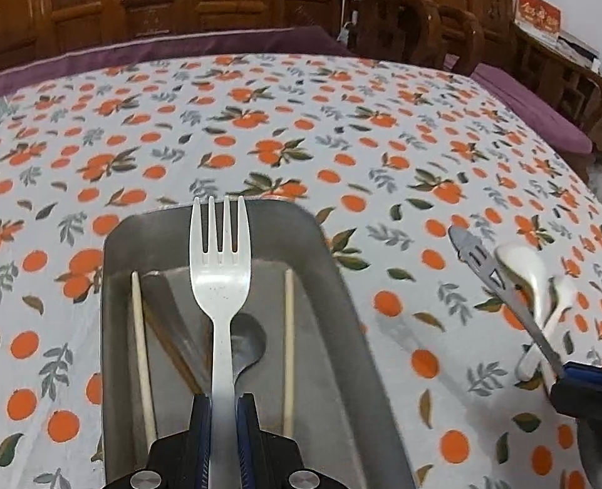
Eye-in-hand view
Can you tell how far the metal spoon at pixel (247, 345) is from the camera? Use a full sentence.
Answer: The z-distance from the camera to the metal spoon at pixel (247, 345) is 0.216 m.
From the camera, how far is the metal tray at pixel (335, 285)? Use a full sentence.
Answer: From the viewpoint of this photo, the metal tray at pixel (335, 285) is 0.209 m away.
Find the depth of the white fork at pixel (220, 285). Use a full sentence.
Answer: From the lens, the white fork at pixel (220, 285) is about 0.153 m away.
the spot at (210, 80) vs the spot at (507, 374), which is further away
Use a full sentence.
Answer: Of the spot at (210, 80) and the spot at (507, 374), the one sitting further away is the spot at (210, 80).
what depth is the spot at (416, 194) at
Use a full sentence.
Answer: Seen from the camera, the spot at (416, 194) lies at a depth of 0.359 m.
